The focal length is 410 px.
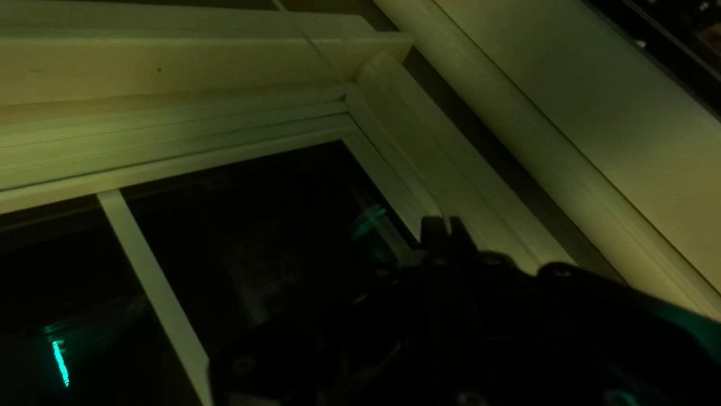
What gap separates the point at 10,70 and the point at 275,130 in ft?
0.703

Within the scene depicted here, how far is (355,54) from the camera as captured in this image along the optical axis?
47.2 cm

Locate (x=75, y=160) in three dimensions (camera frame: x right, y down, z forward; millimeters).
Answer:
(-218, -34, 313)

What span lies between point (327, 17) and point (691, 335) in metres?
0.454

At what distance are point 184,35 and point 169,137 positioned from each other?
0.088 meters

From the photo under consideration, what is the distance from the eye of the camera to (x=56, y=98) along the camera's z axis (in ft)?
0.996

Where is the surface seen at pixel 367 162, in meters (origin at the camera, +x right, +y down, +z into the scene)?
(0.005, -0.050, 0.489)

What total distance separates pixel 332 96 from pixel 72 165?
0.903 feet

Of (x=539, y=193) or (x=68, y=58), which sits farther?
(x=539, y=193)

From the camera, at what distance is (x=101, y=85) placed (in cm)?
31.6

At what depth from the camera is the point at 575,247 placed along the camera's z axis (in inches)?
16.95

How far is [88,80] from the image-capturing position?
30.7 cm

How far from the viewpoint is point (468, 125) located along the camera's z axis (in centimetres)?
49.6

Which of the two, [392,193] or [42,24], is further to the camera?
[392,193]

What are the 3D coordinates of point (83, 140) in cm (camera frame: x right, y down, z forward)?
(-21.6, -4.9, 31.9)

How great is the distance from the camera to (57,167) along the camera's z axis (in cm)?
30.5

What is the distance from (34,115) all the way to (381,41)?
0.344m

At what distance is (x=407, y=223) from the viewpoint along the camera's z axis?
457mm

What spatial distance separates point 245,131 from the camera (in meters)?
0.415

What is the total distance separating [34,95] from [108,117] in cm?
5.0
